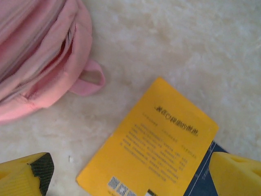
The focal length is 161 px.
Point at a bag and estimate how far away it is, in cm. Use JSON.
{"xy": [36, 52], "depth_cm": 18.5}
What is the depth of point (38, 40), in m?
0.207
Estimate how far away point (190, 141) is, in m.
0.263
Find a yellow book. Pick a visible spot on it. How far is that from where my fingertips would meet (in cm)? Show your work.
Where the fingertips would meet: at (131, 160), depth ≈ 9.3 cm
Yellow book: at (159, 143), depth ≈ 25.1 cm
Ahead = object depth − fingertip depth = 25.1 − 9.3 = 15.8 cm
Right of the fingertips ≈ 4.4 cm
Down from the fingertips ≈ 3.3 cm
Total distance = √(ahead² + right² + down²) = √(15.8² + 4.4² + 3.3²) = 16.7 cm
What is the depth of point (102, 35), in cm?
30.6
